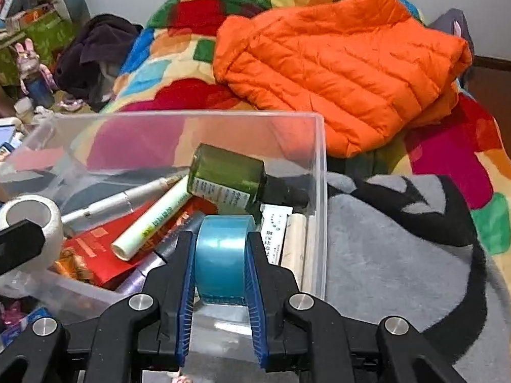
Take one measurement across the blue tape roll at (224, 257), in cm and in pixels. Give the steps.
Real span: about 3.6 cm
Edge pixels: (220, 304), (226, 215)
Span in the image = sqrt((226 - 220)^2 + (304 - 215)^2) = 89 px
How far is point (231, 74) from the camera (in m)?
0.541
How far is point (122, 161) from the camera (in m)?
0.299
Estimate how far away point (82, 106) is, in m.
0.994
